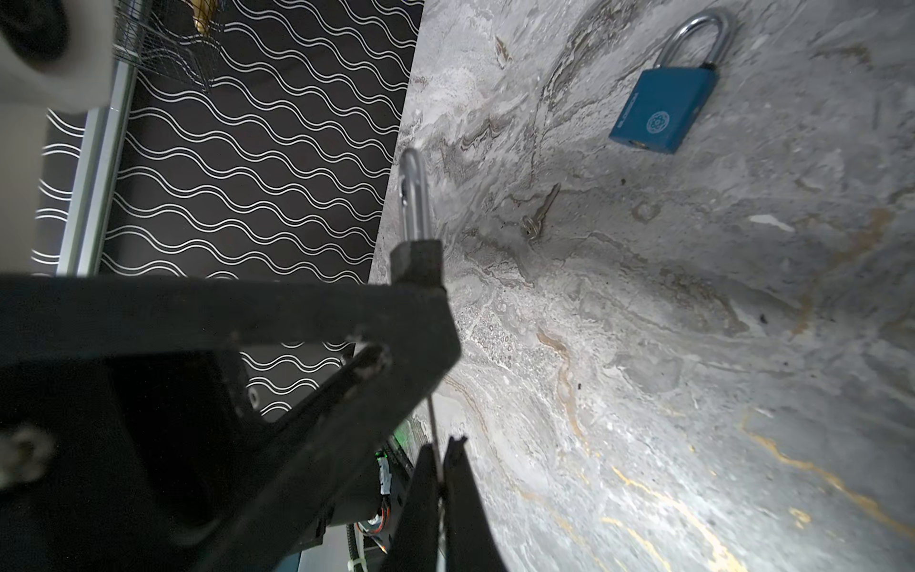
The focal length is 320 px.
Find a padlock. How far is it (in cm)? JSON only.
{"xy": [672, 92], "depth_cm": 15.7}
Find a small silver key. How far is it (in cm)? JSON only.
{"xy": [532, 225], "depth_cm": 24.2}
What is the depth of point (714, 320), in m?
0.139
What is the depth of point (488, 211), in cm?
29.7
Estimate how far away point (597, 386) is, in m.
0.179
